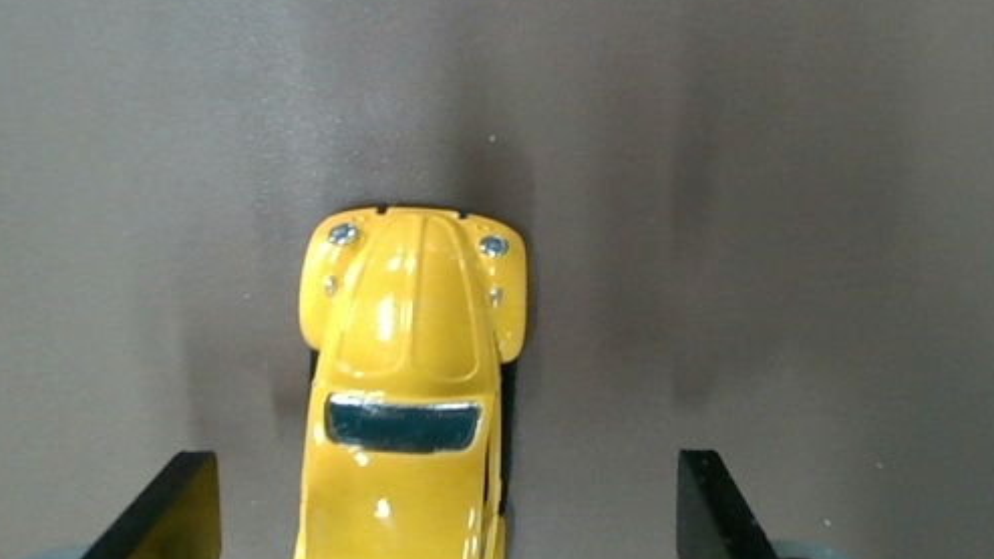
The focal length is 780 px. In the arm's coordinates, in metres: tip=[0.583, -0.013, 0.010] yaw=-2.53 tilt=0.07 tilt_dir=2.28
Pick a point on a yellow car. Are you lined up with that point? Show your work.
Yellow car: at (415, 294)
Spot straight below the gripper: (450, 466)
Offset right in the image ~ -0.006 m
Offset up in the image ~ 0.038 m
Image right, in the arm's axes = (cos(yaw), sin(yaw)) = (cos(-2.53), sin(-2.53)) = (-0.819, -0.574)
Image up, in the arm's axes = (-sin(yaw), cos(yaw)) = (0.574, -0.819)
Move = offset right * image right + offset up * image up = -0.006 * (-0.819, -0.574) + 0.038 * (0.574, -0.819) = (0.027, -0.028) m
New position = tip + move = (0.583, -0.013) + (0.027, -0.028) = (0.610, -0.041) m
Distance to move = sqrt(0.027**2 + (-0.028)**2) = 0.039 m
Lined up (within 0.02 m)? 0.039 >= 0.02, so no
